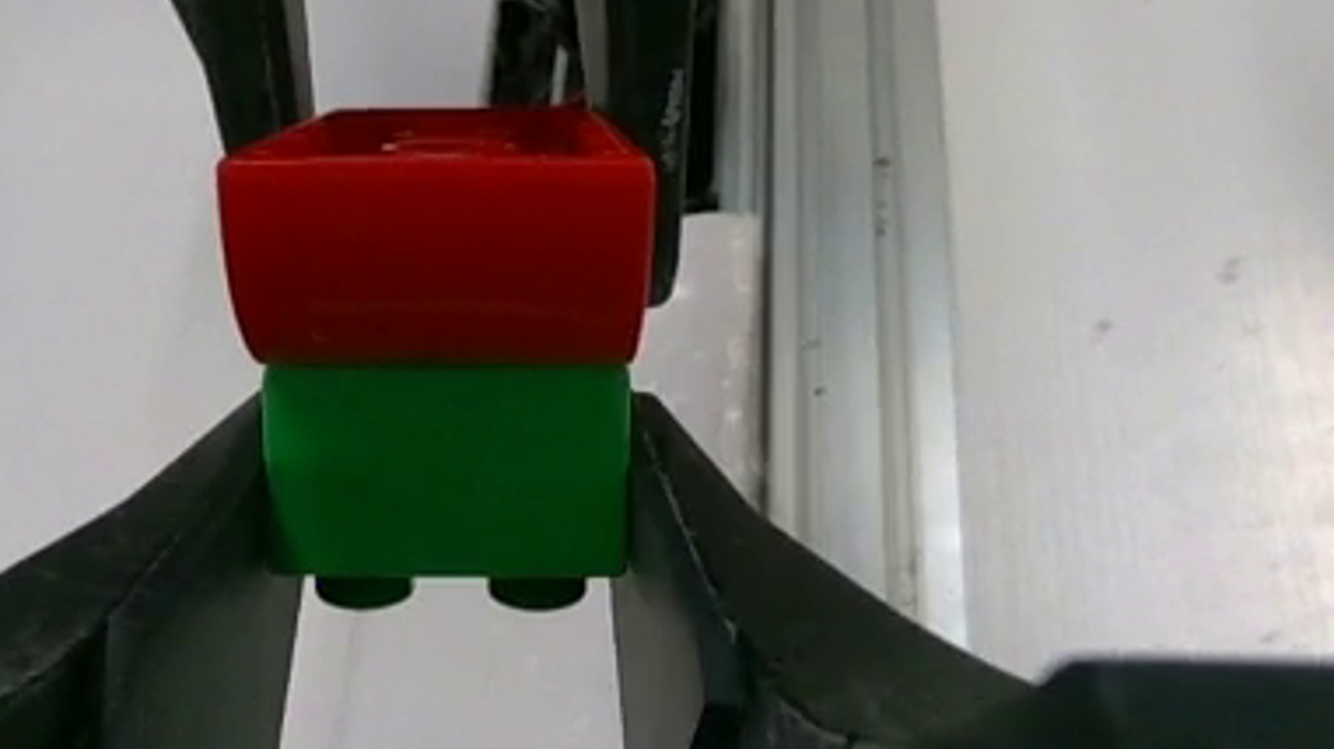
How long is it, the red-on-yellow-green brick? (in millimeters) Just the number.
Answer: 31
